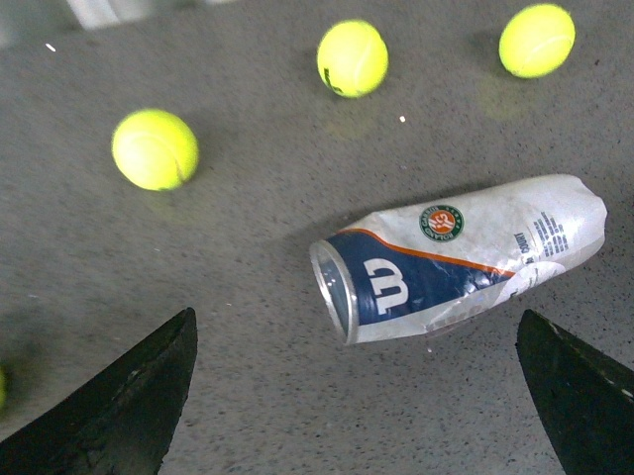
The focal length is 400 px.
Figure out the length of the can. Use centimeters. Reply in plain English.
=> Approximately 20.3 centimetres.
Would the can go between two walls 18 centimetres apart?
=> Yes.
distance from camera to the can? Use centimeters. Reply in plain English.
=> Estimated at 25.1 centimetres.
